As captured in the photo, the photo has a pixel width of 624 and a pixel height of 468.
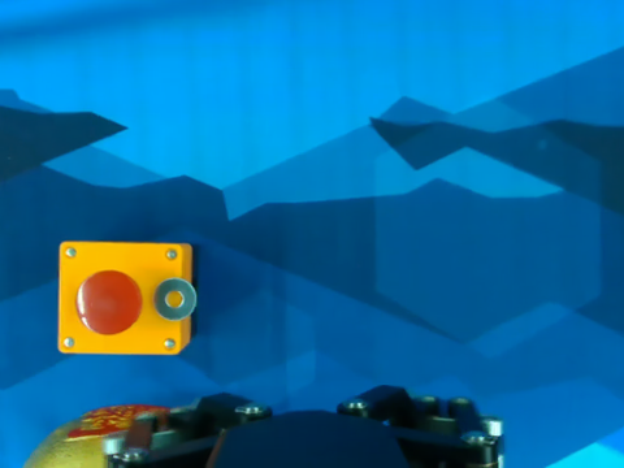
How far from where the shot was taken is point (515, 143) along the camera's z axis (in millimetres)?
447

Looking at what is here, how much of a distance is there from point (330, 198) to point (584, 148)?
7.68 inches

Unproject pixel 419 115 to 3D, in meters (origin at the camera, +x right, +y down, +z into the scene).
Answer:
(0.081, -0.090, 0.447)

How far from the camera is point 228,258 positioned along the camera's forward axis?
1.464 ft

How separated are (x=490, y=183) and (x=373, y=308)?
130 mm

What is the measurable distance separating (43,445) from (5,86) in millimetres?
263

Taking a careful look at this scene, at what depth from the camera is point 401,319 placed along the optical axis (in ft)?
1.47

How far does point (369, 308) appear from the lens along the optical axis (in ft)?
1.47

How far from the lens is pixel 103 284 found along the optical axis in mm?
363

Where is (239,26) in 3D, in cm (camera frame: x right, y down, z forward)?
(-5.4, -15.6, 44.6)

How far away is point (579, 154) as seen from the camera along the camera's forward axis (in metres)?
0.45

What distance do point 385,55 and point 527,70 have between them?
4.23 inches

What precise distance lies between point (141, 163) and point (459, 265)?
0.25 meters

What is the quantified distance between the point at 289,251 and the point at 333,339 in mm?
75

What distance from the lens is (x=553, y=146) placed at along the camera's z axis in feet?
1.47

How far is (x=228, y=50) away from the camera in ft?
1.46

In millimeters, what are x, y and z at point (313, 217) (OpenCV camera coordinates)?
(1, -12, 447)

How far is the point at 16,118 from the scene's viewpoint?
44.6cm
